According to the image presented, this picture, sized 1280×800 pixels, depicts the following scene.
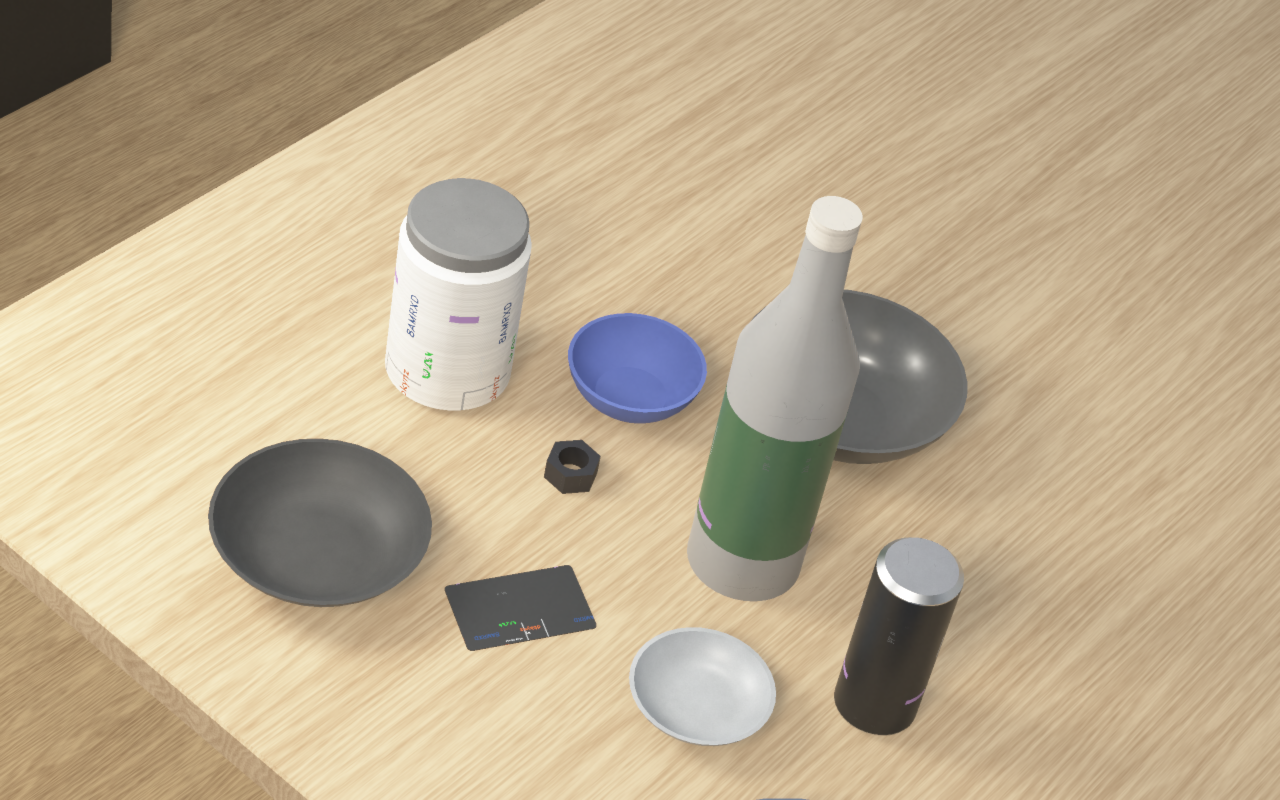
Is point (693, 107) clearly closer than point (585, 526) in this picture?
No

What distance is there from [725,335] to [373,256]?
0.26m

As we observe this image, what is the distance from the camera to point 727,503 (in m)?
1.65

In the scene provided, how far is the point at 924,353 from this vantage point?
1.85m

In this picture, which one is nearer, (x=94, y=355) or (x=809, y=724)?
(x=809, y=724)

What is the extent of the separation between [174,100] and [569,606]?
1.80m

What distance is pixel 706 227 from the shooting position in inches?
76.83

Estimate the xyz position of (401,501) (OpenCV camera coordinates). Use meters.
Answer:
(-0.153, 0.065, 1.688)

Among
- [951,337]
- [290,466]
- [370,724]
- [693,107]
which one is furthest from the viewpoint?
[693,107]

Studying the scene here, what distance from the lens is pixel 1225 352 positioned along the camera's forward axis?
1.94m

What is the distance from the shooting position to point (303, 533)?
1.68 meters

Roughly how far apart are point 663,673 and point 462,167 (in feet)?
1.61

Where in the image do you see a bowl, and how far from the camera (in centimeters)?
(636, 367), 183.0 centimeters

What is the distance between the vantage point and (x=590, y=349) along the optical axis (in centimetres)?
181.6

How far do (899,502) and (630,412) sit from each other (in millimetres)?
193

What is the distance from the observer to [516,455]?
1.76m

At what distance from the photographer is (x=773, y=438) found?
5.230 ft

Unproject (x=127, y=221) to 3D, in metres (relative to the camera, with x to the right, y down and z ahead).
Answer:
(-0.612, -0.213, 3.147)
